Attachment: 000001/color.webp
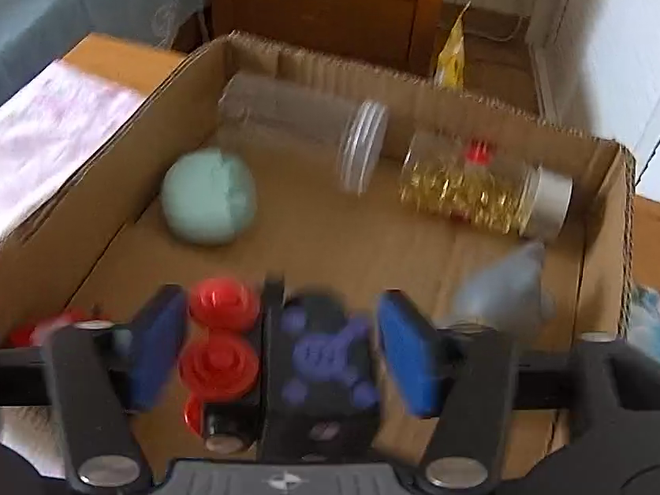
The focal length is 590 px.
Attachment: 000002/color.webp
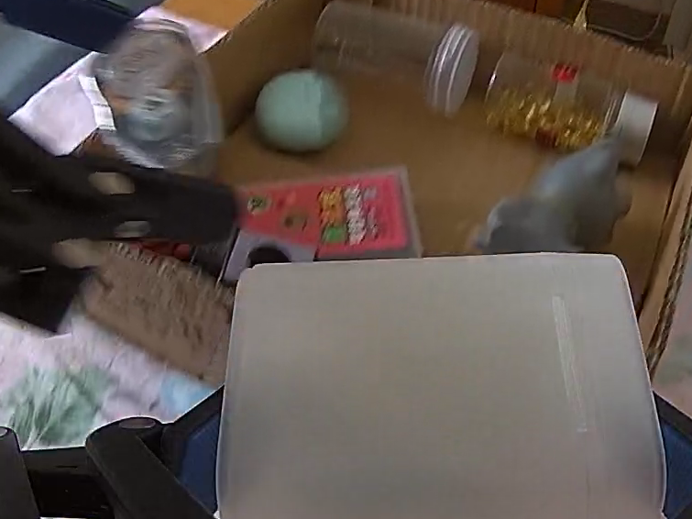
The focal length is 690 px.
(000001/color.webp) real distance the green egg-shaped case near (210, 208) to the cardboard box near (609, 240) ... 8.0 inches.
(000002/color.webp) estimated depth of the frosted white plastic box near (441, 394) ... 4.4 inches.
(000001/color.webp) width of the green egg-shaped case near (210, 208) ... 2.0 inches.
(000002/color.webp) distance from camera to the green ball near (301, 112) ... 14.1 inches.
